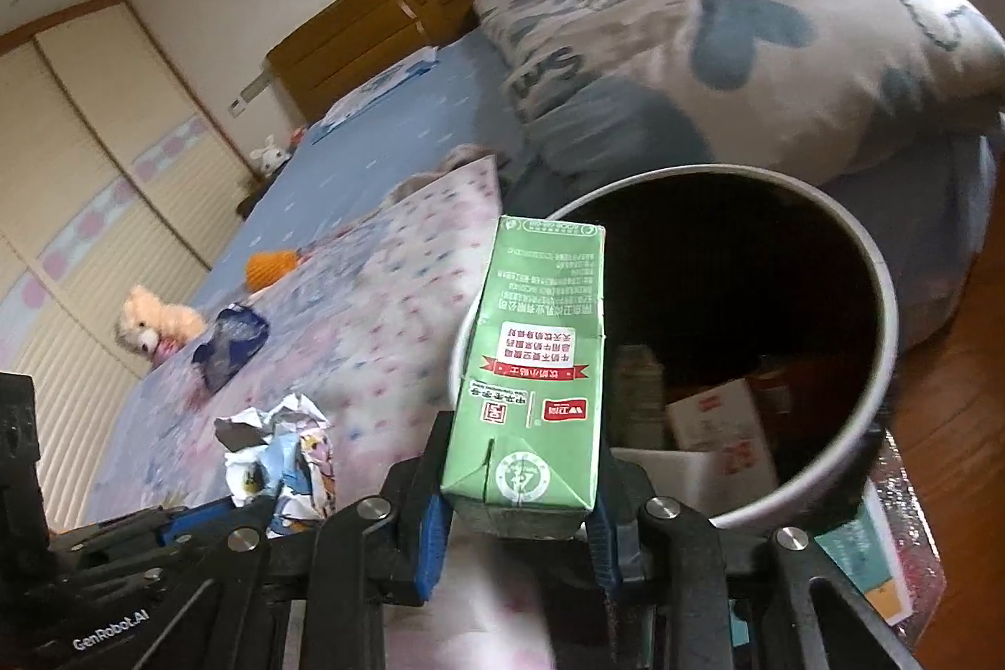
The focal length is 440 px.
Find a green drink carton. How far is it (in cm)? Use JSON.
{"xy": [525, 432], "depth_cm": 9.1}
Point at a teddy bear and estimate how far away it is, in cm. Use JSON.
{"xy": [150, 328], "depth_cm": 60.1}
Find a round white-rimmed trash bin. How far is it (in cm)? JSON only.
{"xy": [728, 267], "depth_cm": 24.8}
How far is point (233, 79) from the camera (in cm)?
195.7
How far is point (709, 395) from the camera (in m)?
0.23
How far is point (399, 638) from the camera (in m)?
0.14
